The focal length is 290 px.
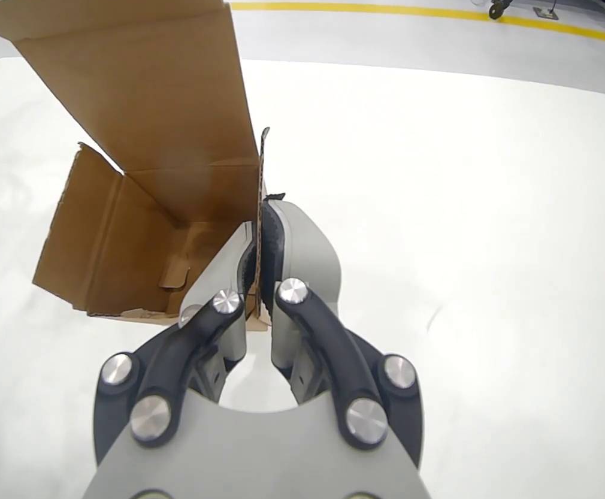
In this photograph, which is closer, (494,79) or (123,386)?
(123,386)

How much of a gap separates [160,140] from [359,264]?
186 mm

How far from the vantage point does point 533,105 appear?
329 millimetres

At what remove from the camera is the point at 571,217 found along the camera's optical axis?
0.904ft

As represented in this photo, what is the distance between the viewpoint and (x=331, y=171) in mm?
289

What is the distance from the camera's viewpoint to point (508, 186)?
287mm

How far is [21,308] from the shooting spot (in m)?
0.229

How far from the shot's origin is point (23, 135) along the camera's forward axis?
0.976 ft

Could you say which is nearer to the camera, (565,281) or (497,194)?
(565,281)

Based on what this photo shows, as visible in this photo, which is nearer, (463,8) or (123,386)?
(123,386)

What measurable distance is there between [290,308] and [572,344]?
269 millimetres

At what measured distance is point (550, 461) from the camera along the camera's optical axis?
0.206 m

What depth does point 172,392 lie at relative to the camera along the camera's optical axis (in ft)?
0.203

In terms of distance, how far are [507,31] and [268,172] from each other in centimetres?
194.0

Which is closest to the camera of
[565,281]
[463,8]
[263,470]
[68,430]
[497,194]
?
[263,470]

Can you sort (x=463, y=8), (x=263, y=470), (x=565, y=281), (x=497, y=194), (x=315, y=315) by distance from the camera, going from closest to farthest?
1. (x=263, y=470)
2. (x=315, y=315)
3. (x=565, y=281)
4. (x=497, y=194)
5. (x=463, y=8)

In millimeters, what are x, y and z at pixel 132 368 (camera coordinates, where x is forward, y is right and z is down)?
(68, -42, 29)

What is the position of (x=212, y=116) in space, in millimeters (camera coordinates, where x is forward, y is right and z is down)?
(110, -37, -54)

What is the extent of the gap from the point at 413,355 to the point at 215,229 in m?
0.176

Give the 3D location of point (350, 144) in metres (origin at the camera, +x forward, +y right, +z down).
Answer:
(0.302, 0.049, -0.112)

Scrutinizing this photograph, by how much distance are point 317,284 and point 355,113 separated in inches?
11.18

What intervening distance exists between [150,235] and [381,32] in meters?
1.759

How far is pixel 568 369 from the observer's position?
0.228 metres
